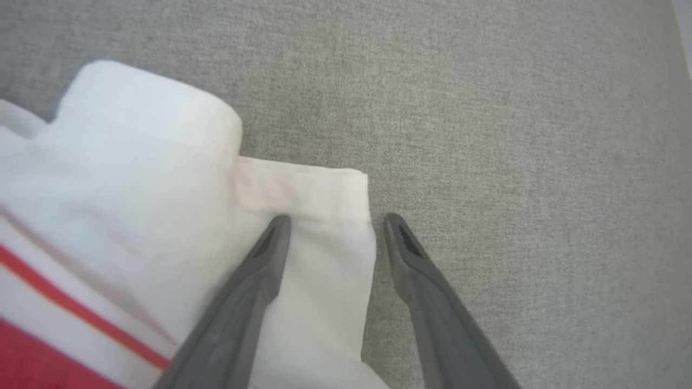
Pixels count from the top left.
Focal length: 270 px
The camera is separated from pixel x=525, y=63 by 0.135 metres.
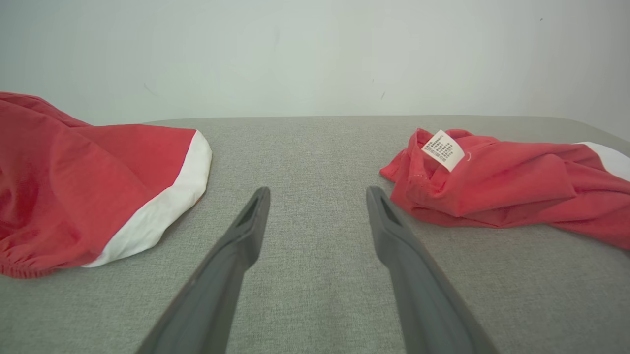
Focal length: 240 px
The camera is separated from pixel x=454, y=72 by 0.640 metres.
